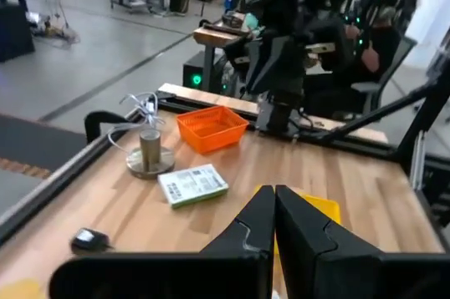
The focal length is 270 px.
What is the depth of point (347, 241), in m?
0.06
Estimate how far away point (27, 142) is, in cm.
179.3
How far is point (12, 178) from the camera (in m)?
1.53
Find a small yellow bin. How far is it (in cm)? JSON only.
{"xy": [328, 205], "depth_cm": 51.5}
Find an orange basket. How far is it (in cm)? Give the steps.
Pixel: (212, 126)
Edge pixels: (181, 136), (246, 120)
Size in pixels = √((246 - 181)² + (136 - 120)²) = 67 px
Real size ≈ 17.3 cm
Depth = focal length × real size / size in pixels = 270 × 17.3 / 67 = 69.7 cm
